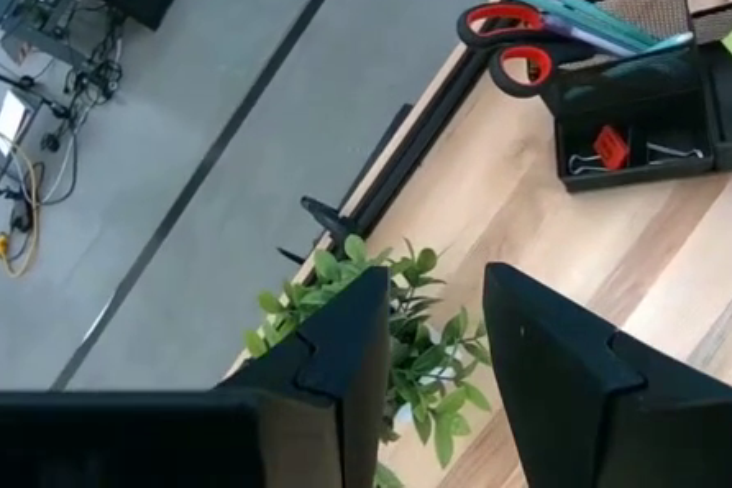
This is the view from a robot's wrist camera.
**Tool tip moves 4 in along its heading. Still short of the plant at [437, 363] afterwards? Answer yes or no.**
Yes.

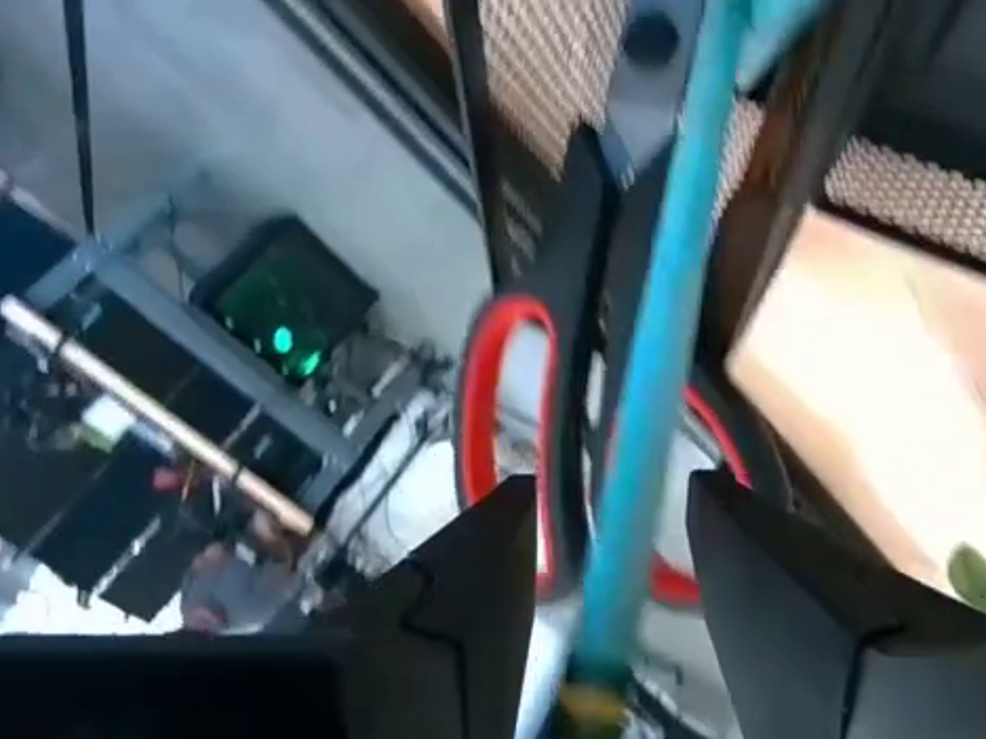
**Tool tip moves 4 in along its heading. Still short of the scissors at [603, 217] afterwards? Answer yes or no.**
No.

